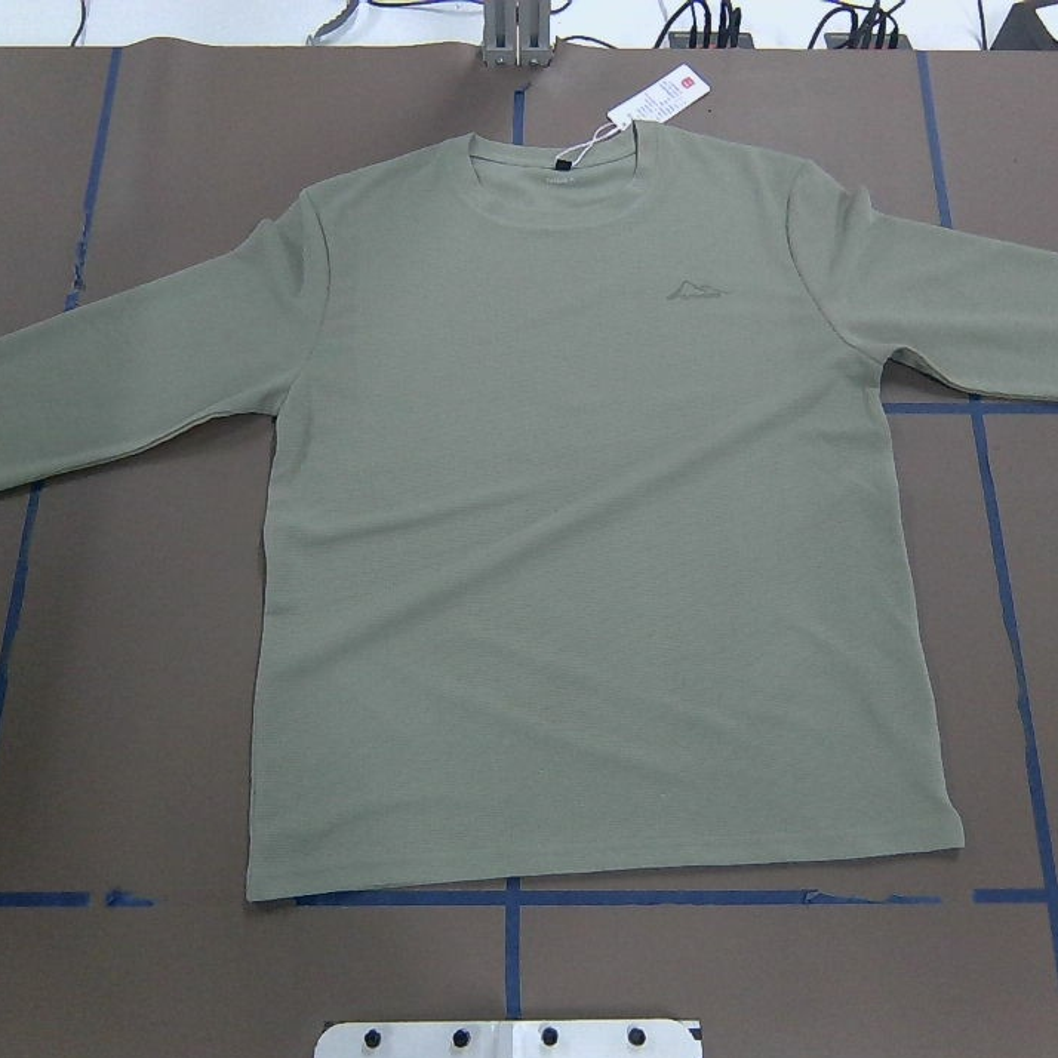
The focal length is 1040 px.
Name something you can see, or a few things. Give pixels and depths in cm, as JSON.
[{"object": "green long-sleeve shirt", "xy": [586, 559], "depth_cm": 85.2}, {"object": "white paper hang tag", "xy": [676, 92], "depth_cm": 102.3}]
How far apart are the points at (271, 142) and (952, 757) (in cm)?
81.6
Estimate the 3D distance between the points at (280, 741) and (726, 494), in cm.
41.1
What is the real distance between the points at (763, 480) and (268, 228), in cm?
49.6
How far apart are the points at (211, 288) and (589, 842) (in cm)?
58.5
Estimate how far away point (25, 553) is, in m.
0.849
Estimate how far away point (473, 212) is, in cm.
96.8
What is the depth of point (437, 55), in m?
1.039
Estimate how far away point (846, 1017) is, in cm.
73.1
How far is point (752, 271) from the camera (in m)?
0.945
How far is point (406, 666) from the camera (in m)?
0.814
